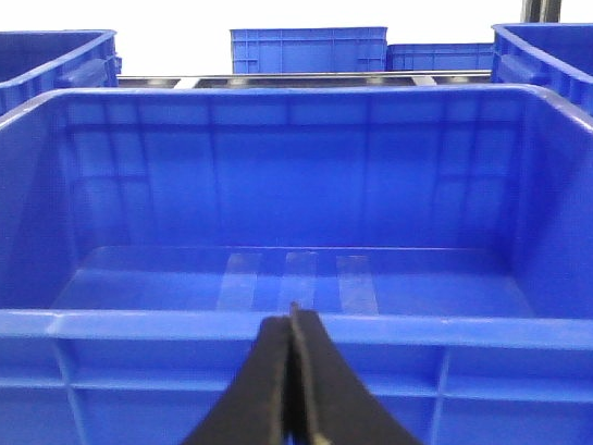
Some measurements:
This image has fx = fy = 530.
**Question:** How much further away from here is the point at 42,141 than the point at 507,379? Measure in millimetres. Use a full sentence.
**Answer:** Subtracting the depth of the point at 507,379 from that of the point at 42,141 gives 241 mm.

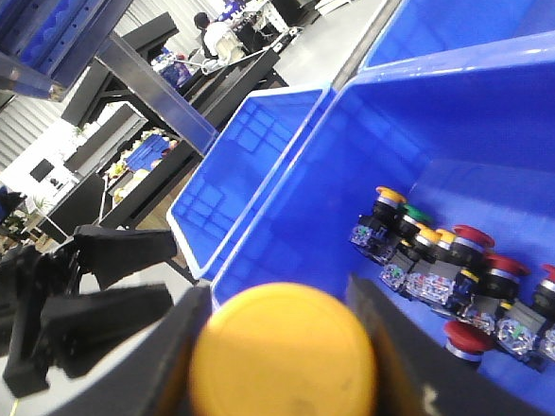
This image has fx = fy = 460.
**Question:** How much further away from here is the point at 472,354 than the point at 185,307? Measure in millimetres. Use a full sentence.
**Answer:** Subtracting the depth of the point at 185,307 from that of the point at 472,354 gives 272 mm.

